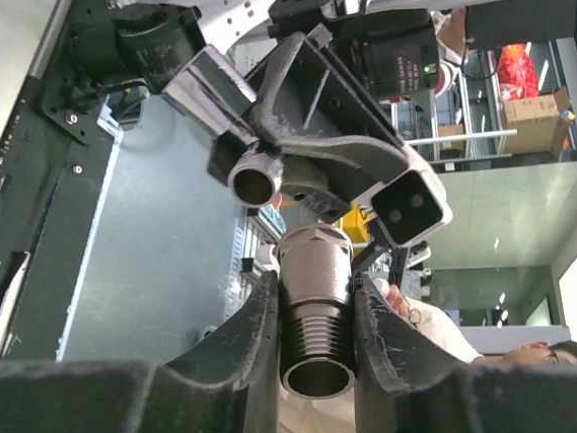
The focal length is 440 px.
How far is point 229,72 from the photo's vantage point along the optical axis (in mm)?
182

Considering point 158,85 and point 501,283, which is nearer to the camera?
point 158,85

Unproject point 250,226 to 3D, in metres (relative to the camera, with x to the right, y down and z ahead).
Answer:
(-0.077, 0.022, 0.927)

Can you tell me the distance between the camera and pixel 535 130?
362.6 cm

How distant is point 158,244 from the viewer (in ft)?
2.040

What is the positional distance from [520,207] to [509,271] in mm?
782

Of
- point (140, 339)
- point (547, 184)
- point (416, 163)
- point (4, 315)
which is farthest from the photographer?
point (547, 184)

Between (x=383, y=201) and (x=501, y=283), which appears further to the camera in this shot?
(x=501, y=283)

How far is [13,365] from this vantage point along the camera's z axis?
1.41 inches

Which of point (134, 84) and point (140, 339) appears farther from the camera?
point (140, 339)

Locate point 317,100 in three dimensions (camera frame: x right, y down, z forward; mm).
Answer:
(15, -58, 219)

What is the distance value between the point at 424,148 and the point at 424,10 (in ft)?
13.121

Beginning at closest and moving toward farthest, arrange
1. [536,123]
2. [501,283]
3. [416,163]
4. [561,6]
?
[416,163] → [561,6] → [536,123] → [501,283]

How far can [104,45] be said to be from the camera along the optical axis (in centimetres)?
47.7

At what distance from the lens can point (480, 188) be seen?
4.108 metres

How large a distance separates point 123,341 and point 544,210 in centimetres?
441.5

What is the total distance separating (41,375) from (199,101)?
0.160 m

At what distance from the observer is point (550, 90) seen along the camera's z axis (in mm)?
3943

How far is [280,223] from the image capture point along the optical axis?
3.406ft

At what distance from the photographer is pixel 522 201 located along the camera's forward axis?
13.290 ft

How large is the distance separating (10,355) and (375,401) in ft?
1.414

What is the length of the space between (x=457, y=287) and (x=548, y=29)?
13.500 ft

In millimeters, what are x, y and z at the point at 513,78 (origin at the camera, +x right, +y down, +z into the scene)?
(2022, -1240, 3764)
